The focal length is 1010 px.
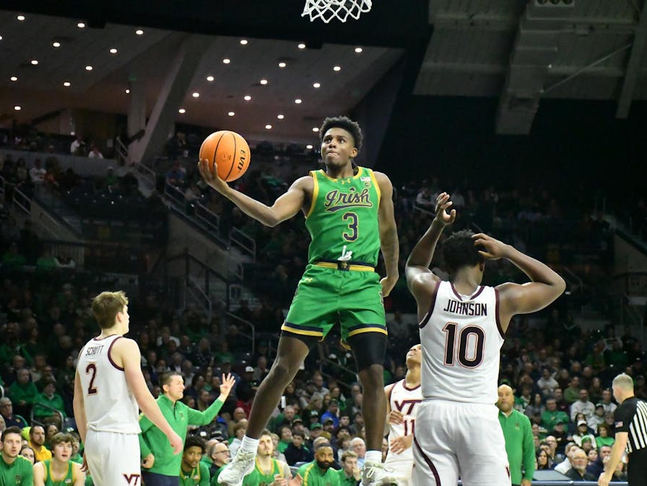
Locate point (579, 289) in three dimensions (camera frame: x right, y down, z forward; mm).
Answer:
(6141, 1117, 24150)

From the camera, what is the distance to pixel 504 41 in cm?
2672

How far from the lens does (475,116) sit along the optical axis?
94.6 feet

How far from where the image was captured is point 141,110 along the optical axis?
30.3m

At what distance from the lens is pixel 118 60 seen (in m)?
28.2

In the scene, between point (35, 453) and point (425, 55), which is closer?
point (35, 453)

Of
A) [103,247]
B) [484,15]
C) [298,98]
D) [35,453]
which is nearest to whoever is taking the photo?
[35,453]

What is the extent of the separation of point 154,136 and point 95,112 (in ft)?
20.0

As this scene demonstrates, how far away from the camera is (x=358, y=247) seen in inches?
261

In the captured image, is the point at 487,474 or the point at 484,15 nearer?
the point at 487,474

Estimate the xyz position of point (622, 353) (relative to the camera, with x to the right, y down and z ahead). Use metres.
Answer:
(6.51, 2.41, 21.93)

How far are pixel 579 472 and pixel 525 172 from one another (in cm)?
1679

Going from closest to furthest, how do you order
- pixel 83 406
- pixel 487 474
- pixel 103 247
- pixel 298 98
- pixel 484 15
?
1. pixel 487 474
2. pixel 83 406
3. pixel 103 247
4. pixel 484 15
5. pixel 298 98

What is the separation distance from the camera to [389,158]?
29413 millimetres

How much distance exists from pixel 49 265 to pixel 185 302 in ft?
10.0

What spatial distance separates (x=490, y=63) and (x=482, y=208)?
3989mm

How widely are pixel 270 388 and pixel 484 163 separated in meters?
24.0

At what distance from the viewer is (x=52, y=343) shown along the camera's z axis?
17583mm

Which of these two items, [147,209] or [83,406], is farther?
[147,209]

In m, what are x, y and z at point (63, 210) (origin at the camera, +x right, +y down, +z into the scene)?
(-5.86, -0.72, 22.88)

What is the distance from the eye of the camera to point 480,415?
577 cm

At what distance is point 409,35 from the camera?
24.8 meters

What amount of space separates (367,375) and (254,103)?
26.2m
